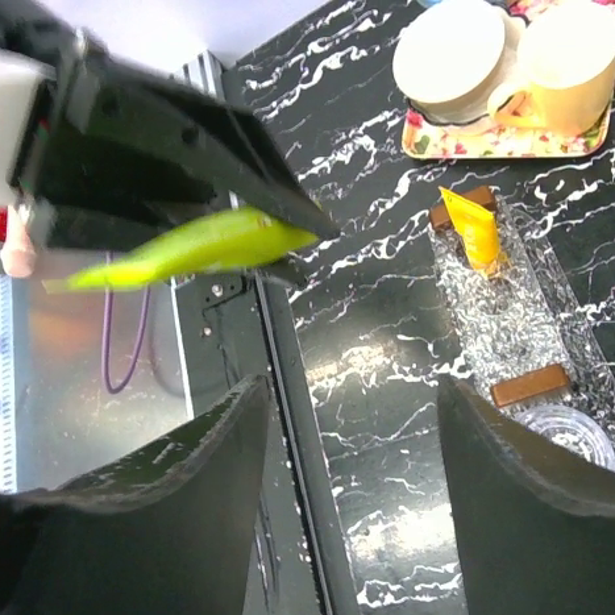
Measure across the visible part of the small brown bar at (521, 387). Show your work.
Actual span ≈ 5.8 cm
Edges: (493, 396), (565, 374)
Span in pixels = sqrt((565 - 493)^2 + (396 - 374)^2) = 75 px
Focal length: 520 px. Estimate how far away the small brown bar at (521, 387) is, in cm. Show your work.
Distance from the camera = focal length * actual span / span in pixels = 520 * 5.8 / 75 = 40.2 cm
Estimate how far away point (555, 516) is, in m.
0.06
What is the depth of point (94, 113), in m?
0.18
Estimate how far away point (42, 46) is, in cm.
22.3
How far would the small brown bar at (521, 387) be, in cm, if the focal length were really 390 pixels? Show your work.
Distance from the camera = focal length * actual span / span in pixels = 390 * 5.8 / 75 = 30.2 cm
